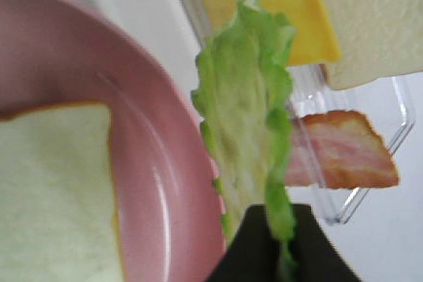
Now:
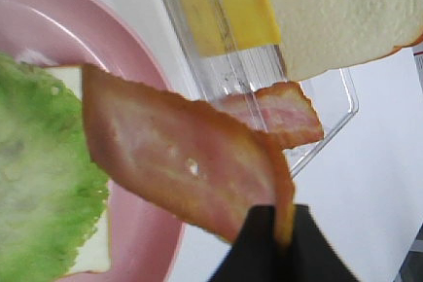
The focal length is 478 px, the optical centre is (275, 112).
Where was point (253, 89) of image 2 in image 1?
[300, 115]
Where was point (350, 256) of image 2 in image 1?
out of view
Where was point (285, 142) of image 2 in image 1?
[342, 181]
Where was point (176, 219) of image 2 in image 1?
out of view
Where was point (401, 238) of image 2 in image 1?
out of view
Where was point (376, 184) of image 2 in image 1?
out of view
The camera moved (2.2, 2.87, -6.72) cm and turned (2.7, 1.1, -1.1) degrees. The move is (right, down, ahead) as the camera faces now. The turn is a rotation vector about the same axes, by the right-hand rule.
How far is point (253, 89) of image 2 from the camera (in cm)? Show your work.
In image 1: (300, 115)
Lens distortion: small
Without the rotation = (300, 115) rotated by (-2.7, -1.1, 1.1) degrees = (291, 138)
Parallax in y = 138 - 89 = 49 px
Pixels from centre = 138 - 112 = 26 px
Depth = (focal length * move down - pixels from centre * move ahead) / parallax = (478 * 2.87 - 26 * (-6.72)) / 49 = (1371.86 - (-174.72)) / 49 = 1546.58 / 49 = 31.6 cm
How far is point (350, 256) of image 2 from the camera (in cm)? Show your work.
In image 1: out of view, so can't triangulate
Depth: about 49.7 cm
